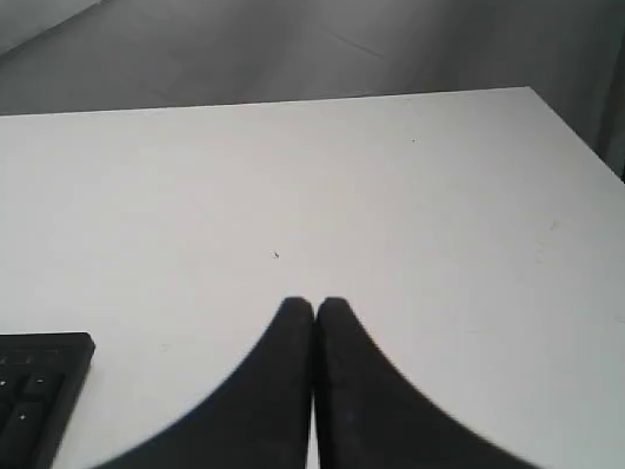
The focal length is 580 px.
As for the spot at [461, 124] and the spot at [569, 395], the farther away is the spot at [461, 124].
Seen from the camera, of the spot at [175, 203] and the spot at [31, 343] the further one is the spot at [175, 203].
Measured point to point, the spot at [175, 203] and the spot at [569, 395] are 30.6 cm apart.
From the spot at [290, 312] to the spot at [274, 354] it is 1.7 cm.
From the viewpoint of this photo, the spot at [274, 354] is 9.1 cm away.
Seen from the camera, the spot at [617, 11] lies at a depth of 82.8 cm.
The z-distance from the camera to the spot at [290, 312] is 10.7 cm.
